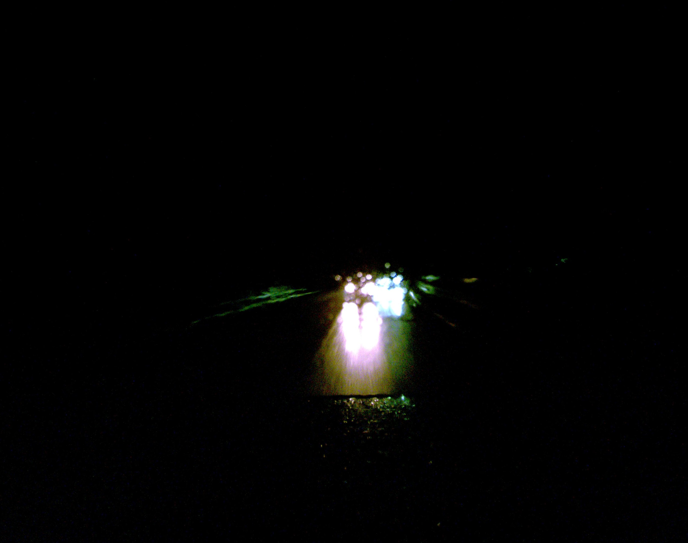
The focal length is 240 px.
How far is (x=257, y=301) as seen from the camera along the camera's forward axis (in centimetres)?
1448

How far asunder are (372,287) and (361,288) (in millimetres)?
752

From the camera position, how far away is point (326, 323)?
8.13m

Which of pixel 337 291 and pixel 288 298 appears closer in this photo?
pixel 288 298

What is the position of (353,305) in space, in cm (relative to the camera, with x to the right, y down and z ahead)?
(47, 169, 1328)

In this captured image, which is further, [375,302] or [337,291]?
[337,291]

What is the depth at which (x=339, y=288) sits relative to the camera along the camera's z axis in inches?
1019

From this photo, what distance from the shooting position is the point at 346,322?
873cm

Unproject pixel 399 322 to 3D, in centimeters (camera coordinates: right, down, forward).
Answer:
(188, 168, 840)

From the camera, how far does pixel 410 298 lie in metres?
14.9

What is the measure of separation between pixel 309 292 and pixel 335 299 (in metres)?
5.46

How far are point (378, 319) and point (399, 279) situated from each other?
20382 millimetres

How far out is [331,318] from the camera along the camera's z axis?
896cm

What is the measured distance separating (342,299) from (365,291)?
160cm

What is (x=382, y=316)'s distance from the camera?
9555 millimetres

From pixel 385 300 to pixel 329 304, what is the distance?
3.87 m

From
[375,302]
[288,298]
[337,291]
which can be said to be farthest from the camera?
[337,291]

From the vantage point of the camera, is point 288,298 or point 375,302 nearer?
point 375,302

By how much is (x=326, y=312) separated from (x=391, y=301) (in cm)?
520

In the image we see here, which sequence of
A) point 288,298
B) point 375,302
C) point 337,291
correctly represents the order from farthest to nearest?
point 337,291 > point 288,298 > point 375,302

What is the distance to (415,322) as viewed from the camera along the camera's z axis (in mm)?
8240

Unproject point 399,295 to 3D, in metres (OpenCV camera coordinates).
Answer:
(3.88, 1.53, 17.18)

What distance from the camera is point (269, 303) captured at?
1364 centimetres
